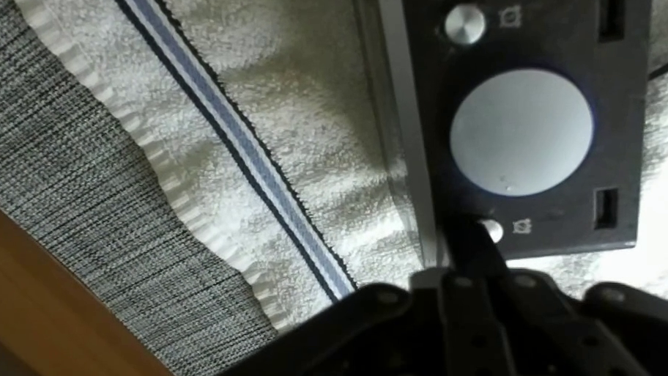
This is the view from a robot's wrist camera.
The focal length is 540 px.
Input: Would the large round silver button near 521,133 take up more room on the table than the small silver button near 465,25?
Output: yes
Input: Does dragging the large round silver button near 521,133 leftward take it away from the middle of the image?
Output: no
Input: Which of the small silver button near 465,25 or the large round silver button near 521,133 would need the larger backdrop to be photographed in full?
Output: the large round silver button
Input: Someone sharing the camera's viewpoint is told to glance toward the large round silver button near 521,133. With 12 o'clock straight ahead, should they glance nearer 9 o'clock or 3 o'clock?
Output: 3 o'clock
Input: If the robot must leave behind whichever item appears nearer the bottom of the photo, which of the large round silver button near 521,133 or the small silver button near 465,25 does it take?
Output: the small silver button
